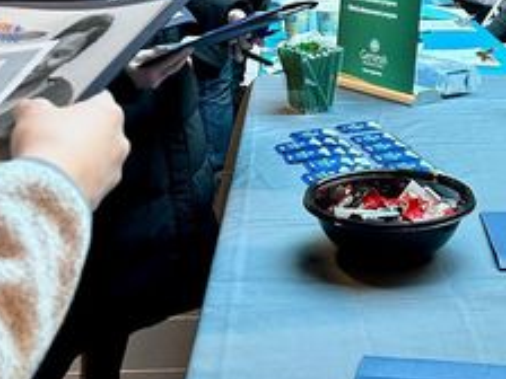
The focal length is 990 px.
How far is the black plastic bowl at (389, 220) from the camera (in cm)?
134.4
